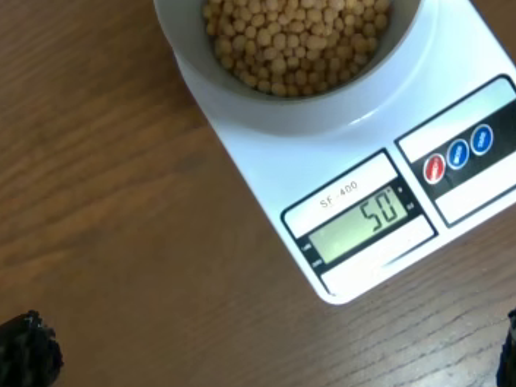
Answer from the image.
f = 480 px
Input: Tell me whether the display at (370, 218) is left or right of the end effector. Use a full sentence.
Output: Aligning the TCP with the display at (370, 218) requires a shift to the right.
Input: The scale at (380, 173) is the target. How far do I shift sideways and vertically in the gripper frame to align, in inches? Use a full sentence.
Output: To line the gripper up with the scale at (380, 173) in its own frame, it should move 2.1 in to the right and 1.4 in down.
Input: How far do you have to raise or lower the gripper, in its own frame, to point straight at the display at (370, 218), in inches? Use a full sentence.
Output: In the gripper frame, the vertical correction needed to align with the display at (370, 218) is 2.3 in down.
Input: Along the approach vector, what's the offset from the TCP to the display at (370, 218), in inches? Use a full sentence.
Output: Ignoring sideways offset, the display at (370, 218) is ahead of the fingertips along the tool axis by 5.9 in.
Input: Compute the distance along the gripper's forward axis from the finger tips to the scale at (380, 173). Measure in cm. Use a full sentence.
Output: The scale at (380, 173) lies ahead of the gripper tips, along the gripper axis, by 16.0 cm.
